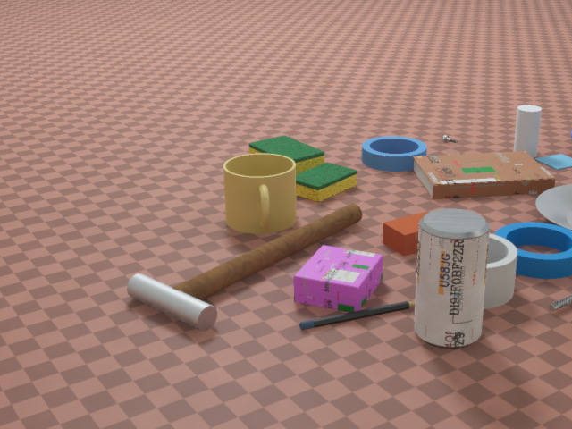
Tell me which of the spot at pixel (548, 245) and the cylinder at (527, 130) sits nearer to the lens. spot at pixel (548, 245)
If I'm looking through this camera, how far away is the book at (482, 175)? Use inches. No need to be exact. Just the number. 47
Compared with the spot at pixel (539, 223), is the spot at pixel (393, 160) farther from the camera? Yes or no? yes
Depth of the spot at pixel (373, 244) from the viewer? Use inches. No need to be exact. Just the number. 41
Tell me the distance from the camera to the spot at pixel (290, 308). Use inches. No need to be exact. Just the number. 35
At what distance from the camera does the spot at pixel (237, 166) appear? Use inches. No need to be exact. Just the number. 44
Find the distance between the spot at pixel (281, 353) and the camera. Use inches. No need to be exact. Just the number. 32
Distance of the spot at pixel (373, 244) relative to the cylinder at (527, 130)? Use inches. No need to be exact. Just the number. 16
